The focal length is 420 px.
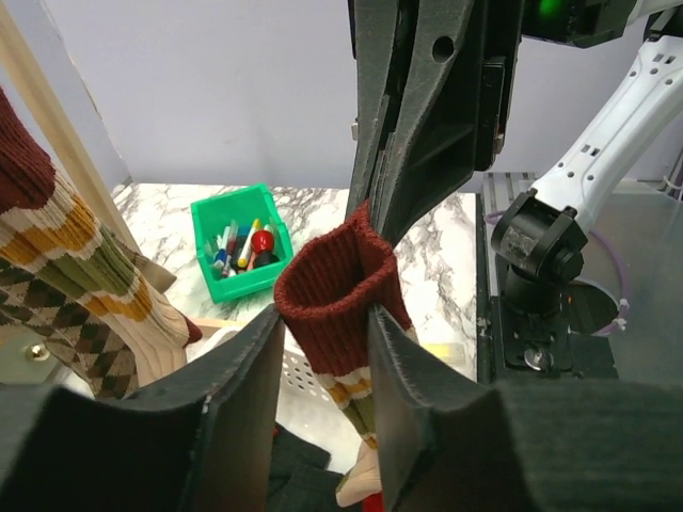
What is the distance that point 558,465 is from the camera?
2.9cm

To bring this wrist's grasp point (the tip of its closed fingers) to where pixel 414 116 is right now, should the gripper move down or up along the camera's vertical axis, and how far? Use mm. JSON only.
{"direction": "up", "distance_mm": 73}

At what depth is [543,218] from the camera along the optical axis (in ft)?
1.391

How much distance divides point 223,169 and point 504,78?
0.762m

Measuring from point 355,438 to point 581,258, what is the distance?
0.294 metres

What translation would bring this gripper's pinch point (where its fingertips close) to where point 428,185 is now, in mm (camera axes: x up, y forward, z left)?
(53, 39, -44)

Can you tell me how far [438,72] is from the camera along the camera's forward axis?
0.154 m

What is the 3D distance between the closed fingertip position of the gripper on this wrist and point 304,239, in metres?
0.537

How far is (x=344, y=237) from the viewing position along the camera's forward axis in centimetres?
15.3

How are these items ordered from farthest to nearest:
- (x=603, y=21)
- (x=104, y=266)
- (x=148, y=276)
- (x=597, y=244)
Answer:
(x=597, y=244) > (x=148, y=276) > (x=603, y=21) > (x=104, y=266)

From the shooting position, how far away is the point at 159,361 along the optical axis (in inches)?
10.99

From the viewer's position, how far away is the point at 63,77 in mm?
749

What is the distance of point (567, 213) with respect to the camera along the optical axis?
1.345 feet

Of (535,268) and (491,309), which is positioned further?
(491,309)

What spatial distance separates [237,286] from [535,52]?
55.6cm

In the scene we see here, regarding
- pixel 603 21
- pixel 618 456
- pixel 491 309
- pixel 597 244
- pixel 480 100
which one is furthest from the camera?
pixel 597 244

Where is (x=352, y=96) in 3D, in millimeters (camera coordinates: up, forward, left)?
(282, 713, -13)

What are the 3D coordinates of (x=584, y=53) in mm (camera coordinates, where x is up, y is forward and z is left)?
(307, 611, -354)

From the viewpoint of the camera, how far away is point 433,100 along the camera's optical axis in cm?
15.6

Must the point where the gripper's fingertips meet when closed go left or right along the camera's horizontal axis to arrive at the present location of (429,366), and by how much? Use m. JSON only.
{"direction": "right", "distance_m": 0.025}

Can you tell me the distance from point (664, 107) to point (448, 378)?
0.447 meters

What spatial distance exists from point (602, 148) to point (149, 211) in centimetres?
73.7

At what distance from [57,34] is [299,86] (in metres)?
0.440

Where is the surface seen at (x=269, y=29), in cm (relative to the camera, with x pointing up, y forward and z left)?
(37.3, 66.6, 12.2)

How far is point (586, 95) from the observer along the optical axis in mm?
649

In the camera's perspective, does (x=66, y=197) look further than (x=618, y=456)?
Yes

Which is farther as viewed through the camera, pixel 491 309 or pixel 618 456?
pixel 491 309
